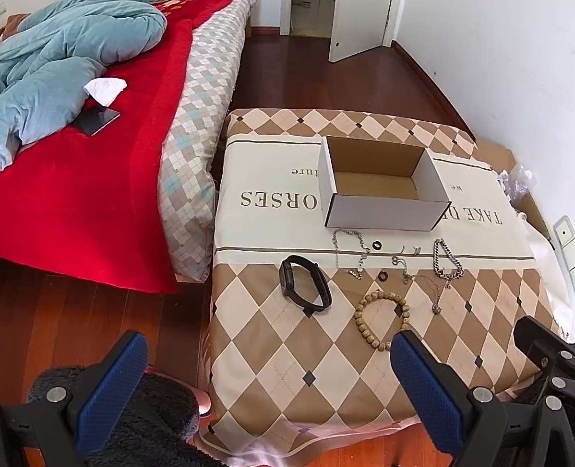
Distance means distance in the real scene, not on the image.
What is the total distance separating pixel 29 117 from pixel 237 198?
1.566 feet

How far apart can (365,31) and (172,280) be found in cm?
215.4

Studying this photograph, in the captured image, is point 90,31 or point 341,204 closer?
point 341,204

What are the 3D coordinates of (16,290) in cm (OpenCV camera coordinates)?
(-99.8, 20.0, 72.8)

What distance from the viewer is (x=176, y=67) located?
0.60 m

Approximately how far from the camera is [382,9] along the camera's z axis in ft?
5.61

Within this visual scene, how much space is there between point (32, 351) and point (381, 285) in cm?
102.9

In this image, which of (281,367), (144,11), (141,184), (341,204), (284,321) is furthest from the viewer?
(144,11)

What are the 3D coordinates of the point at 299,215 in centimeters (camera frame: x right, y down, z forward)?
(1.8, -2.6, 43.2)

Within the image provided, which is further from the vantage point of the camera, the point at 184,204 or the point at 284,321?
the point at 184,204

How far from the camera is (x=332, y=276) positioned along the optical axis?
0.38 m

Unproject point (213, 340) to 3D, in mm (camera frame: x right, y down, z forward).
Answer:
(-87, 127, 326)

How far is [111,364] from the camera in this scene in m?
0.07

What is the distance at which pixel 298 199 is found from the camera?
449mm

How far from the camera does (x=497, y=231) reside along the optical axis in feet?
1.47

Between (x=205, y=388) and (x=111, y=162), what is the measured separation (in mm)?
595

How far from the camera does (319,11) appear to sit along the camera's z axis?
2.65 m

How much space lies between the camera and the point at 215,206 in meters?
0.51

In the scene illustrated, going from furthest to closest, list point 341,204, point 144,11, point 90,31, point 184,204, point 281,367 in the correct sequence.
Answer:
point 144,11, point 90,31, point 184,204, point 341,204, point 281,367

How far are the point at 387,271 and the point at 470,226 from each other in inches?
8.00

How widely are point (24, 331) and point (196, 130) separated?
2.944 feet

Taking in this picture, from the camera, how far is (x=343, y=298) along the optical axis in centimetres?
36.4

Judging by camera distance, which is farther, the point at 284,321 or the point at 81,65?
the point at 81,65
